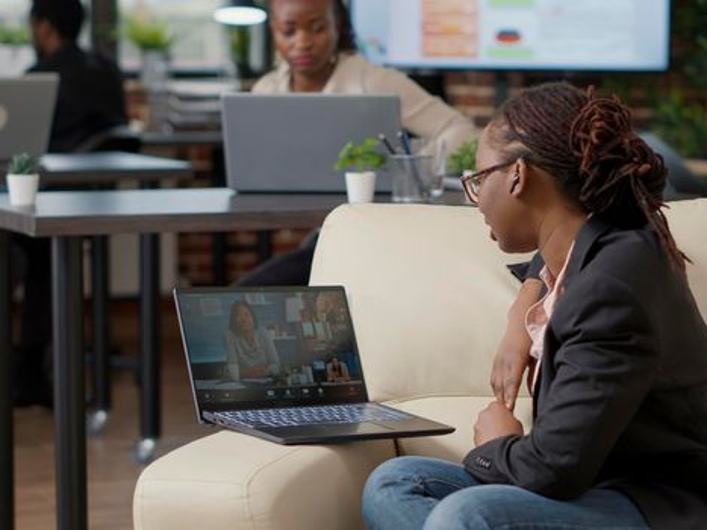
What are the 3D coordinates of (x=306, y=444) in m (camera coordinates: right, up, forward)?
(-0.07, -0.27, 2.52)

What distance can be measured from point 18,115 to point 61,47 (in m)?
0.96

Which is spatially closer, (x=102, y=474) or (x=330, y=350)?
(x=330, y=350)

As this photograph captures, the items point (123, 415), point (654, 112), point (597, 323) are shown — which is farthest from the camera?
point (654, 112)

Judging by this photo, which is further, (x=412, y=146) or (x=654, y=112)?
(x=654, y=112)

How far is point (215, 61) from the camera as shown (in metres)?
7.38

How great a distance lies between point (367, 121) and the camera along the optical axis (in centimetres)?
393

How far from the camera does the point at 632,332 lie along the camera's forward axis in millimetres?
2169

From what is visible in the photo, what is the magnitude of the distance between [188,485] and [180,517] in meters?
0.05

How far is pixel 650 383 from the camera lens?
7.17 feet

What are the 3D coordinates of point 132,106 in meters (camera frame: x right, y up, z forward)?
(-0.94, 0.67, 7.21)

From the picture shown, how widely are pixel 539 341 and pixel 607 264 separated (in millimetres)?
342

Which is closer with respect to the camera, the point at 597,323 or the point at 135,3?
the point at 597,323

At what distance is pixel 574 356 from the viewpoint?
218 centimetres

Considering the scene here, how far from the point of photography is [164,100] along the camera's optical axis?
6873mm

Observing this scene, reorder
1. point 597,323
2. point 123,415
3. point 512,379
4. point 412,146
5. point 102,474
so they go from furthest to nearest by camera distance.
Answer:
point 123,415 > point 102,474 > point 412,146 > point 512,379 > point 597,323

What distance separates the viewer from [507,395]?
2614mm

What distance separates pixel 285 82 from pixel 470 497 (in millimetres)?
2584

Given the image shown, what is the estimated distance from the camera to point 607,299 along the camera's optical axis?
2.18 metres

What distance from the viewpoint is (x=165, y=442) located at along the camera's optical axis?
5039 mm

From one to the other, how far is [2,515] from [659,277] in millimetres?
2005

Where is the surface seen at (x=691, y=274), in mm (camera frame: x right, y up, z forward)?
(554, -16, 2774)

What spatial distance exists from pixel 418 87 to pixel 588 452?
8.56 ft
